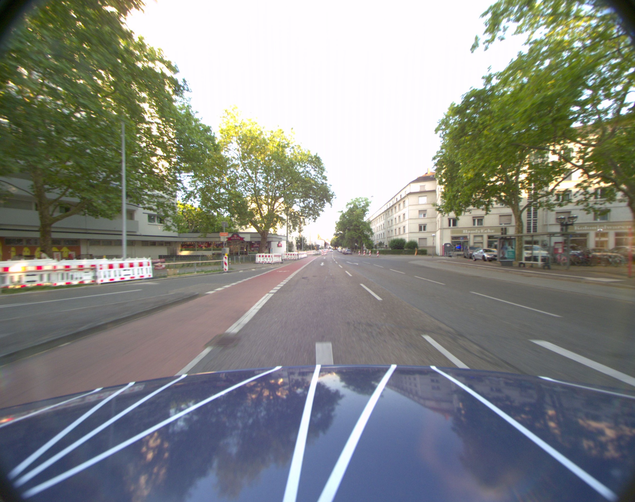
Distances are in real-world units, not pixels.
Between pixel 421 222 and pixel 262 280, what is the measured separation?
146ft

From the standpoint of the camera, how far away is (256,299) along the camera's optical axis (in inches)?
289

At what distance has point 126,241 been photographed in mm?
27881

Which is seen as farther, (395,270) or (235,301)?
(395,270)

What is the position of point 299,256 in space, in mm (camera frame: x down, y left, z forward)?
(453, 3180, 37402)

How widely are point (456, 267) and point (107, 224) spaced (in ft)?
122

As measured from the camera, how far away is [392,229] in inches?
2515

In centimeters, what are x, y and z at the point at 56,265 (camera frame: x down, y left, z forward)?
(65, 1384, 1177)

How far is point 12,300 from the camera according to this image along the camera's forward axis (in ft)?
26.6

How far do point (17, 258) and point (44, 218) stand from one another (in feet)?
11.8

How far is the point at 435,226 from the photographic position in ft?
154

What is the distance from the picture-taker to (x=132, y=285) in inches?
438

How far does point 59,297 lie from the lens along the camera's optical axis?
27.5ft

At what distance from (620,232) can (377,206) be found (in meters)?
45.0

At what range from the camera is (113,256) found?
85.5ft

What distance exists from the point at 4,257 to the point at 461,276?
121ft

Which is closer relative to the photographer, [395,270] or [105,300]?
[105,300]

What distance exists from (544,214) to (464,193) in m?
24.7

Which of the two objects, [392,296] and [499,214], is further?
[499,214]

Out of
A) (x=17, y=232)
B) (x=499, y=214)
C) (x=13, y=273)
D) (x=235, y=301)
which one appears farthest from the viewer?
(x=499, y=214)

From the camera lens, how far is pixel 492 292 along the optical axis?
855 cm

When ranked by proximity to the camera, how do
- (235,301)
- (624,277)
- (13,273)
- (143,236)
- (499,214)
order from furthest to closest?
(499,214) > (143,236) > (624,277) > (13,273) > (235,301)

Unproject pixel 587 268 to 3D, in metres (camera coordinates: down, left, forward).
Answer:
(1.08, -19.58, 16.23)
